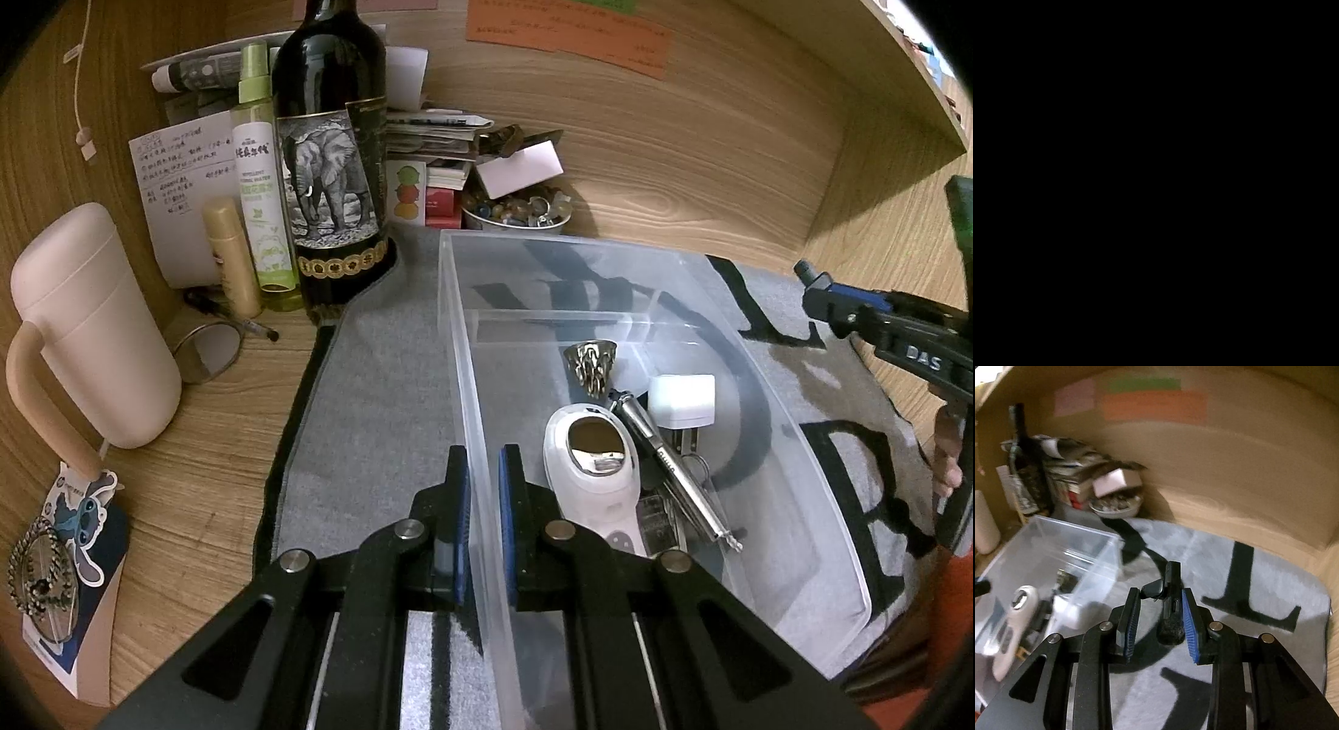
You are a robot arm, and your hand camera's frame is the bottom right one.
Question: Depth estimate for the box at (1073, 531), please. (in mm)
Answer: The camera is 220 millimetres from the box at (1073, 531).

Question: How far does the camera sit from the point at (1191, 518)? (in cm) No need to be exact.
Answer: Depth: 36 centimetres.

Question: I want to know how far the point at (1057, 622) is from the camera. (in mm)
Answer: I'd estimate 163 millimetres.

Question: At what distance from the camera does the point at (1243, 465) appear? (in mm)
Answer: The depth is 248 millimetres.

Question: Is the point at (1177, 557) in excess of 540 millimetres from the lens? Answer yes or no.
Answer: no

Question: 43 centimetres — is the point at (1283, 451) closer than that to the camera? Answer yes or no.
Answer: yes

